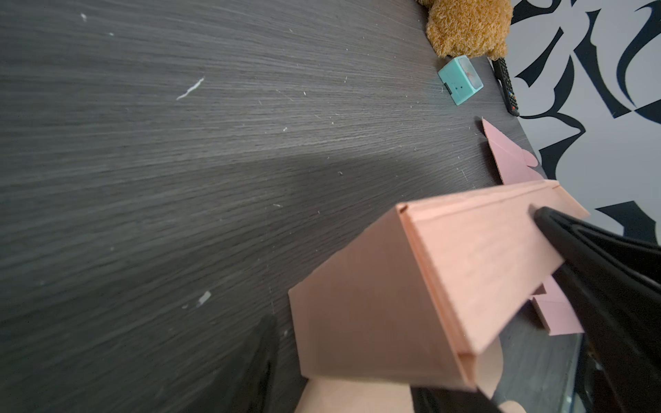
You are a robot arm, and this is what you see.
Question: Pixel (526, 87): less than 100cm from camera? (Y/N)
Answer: Y.

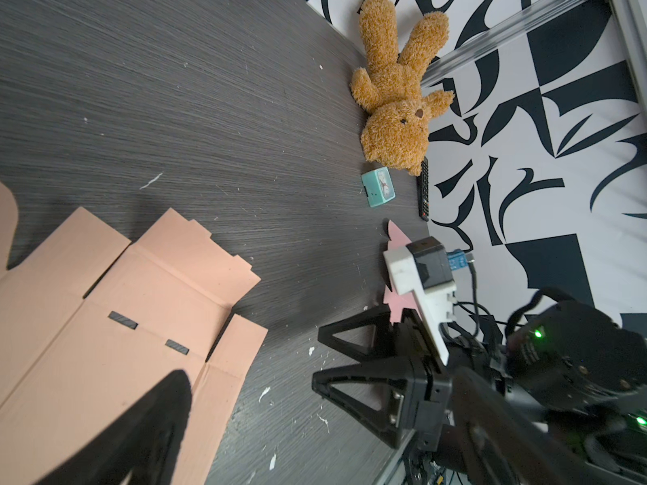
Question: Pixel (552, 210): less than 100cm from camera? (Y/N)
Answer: Y.

